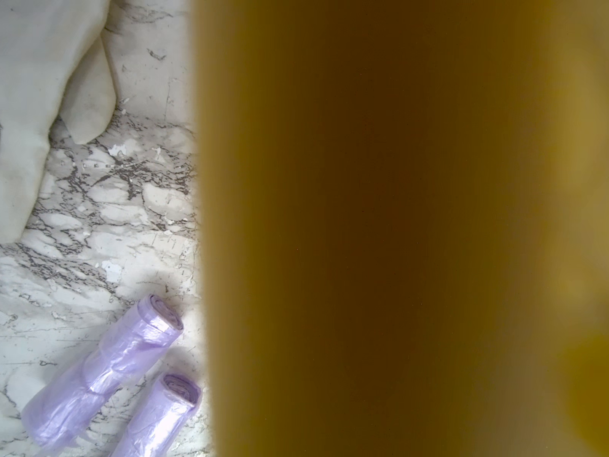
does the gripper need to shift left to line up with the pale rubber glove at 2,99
Yes.
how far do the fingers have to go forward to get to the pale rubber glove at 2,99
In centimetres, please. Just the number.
12.8
